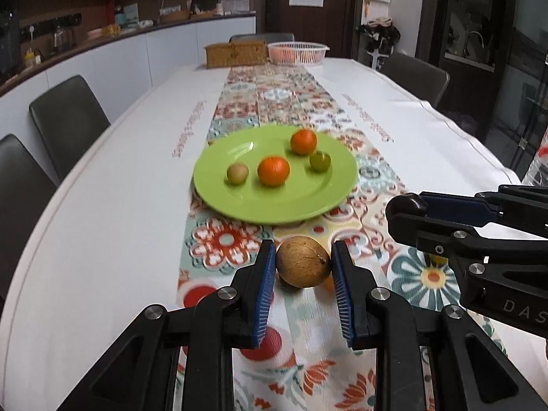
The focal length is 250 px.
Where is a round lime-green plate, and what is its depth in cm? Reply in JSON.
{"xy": [309, 193], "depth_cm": 30.7}
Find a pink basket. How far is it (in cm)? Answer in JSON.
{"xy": [284, 53], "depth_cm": 90.4}
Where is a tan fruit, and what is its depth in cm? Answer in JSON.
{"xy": [302, 260], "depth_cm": 11.2}
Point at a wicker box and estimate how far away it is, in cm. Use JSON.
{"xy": [242, 53], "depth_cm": 89.4}
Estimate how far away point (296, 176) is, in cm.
33.4
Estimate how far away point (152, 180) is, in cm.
32.3
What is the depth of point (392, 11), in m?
1.814
